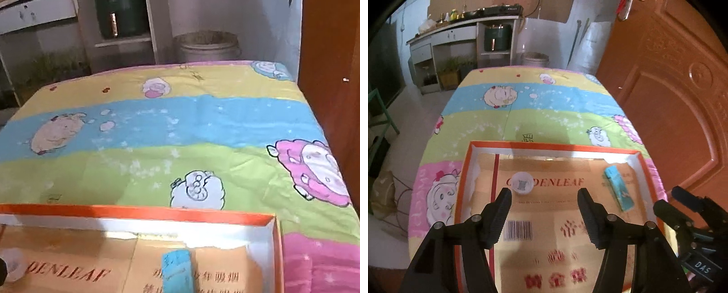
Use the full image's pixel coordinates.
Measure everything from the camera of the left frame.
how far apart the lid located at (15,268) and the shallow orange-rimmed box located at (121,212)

Straight-line distance, the lid located at (15,268) to the shallow orange-rimmed box located at (121,212): 4 in.

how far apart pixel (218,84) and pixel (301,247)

Straight-line distance, pixel (218,84) to pixel (301,247): 12 in.

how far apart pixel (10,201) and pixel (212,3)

Straight-line distance, pixel (10,201) to pixel (212,3): 65 in.

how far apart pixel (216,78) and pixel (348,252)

Straight-line distance, pixel (216,78) to pixel (348,252): 14 in.

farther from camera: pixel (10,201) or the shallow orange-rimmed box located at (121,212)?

Checking pixel (10,201) against the shallow orange-rimmed box located at (121,212), the farther from the camera turns out to be pixel (10,201).

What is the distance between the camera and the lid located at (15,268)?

From the viewpoint of this photo, the lid located at (15,268) is 9 in away.

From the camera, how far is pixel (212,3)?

The estimated depth of pixel (212,3) from the camera is 65 in.

